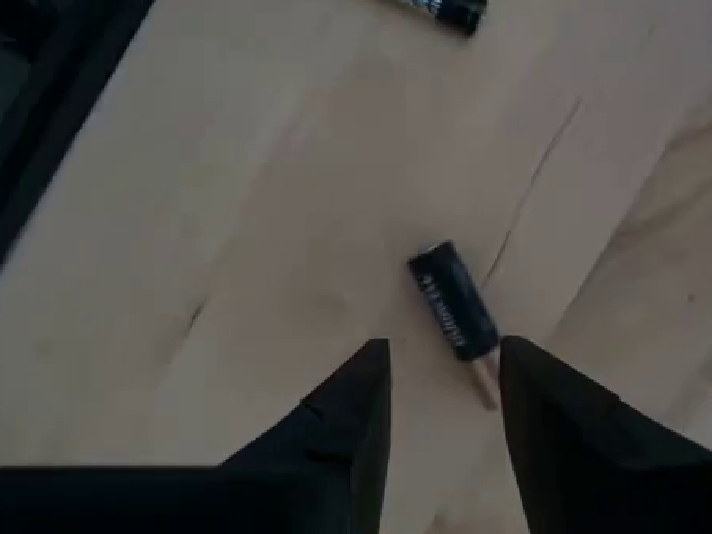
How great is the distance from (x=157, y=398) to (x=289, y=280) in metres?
0.052

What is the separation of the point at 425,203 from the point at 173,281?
76 millimetres

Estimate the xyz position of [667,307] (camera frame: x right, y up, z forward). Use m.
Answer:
(0.092, -0.012, 0.146)

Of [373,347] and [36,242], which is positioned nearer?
[373,347]

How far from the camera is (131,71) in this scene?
149 mm

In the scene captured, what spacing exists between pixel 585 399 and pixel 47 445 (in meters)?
0.152

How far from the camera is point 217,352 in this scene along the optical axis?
5.94 inches

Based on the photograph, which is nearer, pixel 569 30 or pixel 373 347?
pixel 373 347

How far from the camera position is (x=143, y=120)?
5.87 inches

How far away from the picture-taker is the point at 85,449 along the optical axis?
0.154 meters

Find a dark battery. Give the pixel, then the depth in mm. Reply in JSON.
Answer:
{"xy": [450, 303], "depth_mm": 144}

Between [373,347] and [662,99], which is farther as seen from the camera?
[662,99]

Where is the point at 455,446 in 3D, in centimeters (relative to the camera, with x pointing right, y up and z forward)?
(3.0, -5.4, 15.0)

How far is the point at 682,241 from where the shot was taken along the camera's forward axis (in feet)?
0.475

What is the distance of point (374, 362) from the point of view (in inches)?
3.67

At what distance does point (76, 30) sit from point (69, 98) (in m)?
0.019

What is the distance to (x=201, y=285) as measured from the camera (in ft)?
0.493

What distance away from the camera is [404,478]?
0.150 meters
